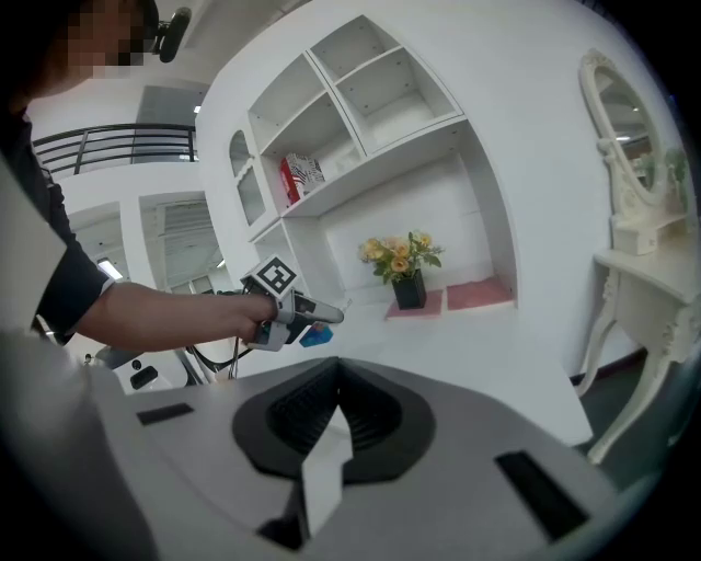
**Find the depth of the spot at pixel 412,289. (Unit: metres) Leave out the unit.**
0.529

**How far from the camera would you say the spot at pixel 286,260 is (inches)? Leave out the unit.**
37.0

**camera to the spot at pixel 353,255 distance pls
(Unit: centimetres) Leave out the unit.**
80.1

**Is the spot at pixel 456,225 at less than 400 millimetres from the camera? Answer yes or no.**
No

